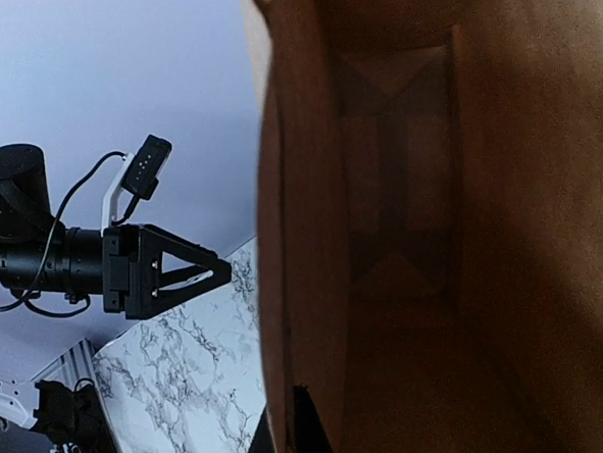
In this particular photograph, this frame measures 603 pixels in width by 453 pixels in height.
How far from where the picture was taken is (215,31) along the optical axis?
0.523 metres

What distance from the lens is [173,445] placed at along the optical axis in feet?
1.440

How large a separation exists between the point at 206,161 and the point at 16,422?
54.8 cm

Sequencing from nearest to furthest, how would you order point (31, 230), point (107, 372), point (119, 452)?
point (31, 230) → point (119, 452) → point (107, 372)

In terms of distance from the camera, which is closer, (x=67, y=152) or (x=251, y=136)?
(x=67, y=152)

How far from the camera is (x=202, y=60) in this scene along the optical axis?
53.3cm

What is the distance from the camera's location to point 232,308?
23.74 inches

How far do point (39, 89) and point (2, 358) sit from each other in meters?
0.554

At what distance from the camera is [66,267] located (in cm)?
23.5

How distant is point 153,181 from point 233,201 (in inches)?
16.93

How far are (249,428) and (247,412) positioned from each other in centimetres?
2.5

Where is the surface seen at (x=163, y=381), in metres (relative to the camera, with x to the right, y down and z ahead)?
(-0.230, 0.261, 0.524)

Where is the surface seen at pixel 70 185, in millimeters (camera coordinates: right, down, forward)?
(-369, -67, 479)

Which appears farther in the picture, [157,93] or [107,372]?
[107,372]

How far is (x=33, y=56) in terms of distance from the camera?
35.6cm

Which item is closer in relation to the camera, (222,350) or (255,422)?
(255,422)

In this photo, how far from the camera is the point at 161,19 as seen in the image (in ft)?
1.494

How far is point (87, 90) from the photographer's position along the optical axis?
0.433 m

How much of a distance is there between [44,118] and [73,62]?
0.094 m

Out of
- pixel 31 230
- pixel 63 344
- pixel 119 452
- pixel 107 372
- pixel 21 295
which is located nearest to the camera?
pixel 31 230

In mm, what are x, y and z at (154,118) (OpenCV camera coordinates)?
(-240, -178, 527)

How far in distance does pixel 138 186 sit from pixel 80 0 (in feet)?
1.164

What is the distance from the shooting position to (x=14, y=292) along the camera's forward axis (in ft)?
0.782
